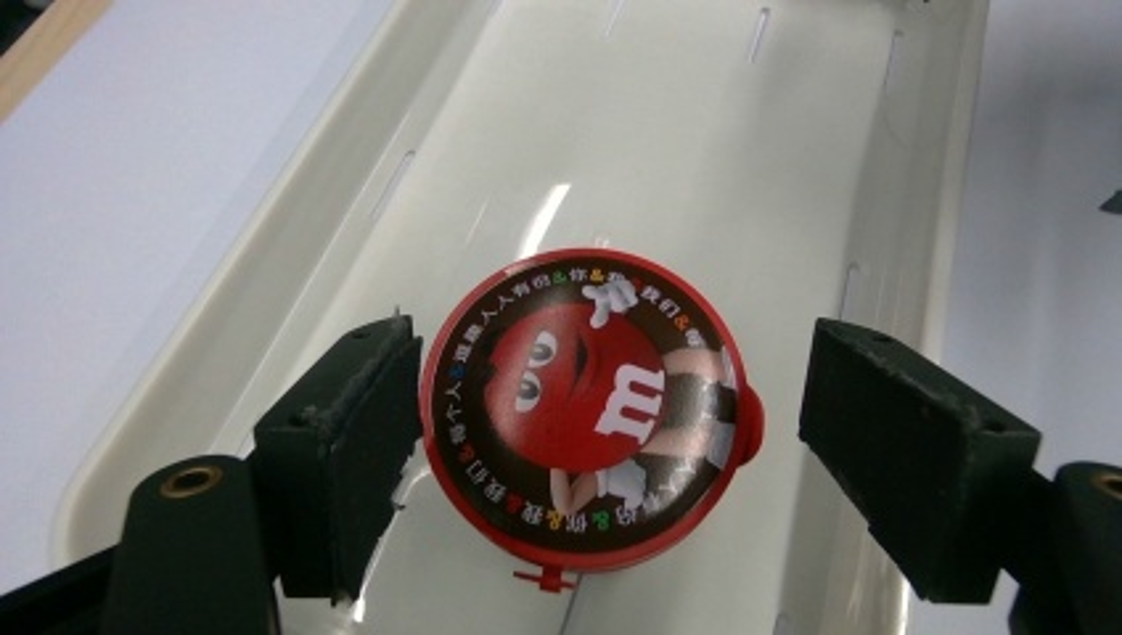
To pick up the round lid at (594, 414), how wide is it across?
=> 6.3cm.
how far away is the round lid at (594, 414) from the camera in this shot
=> 10.8cm.
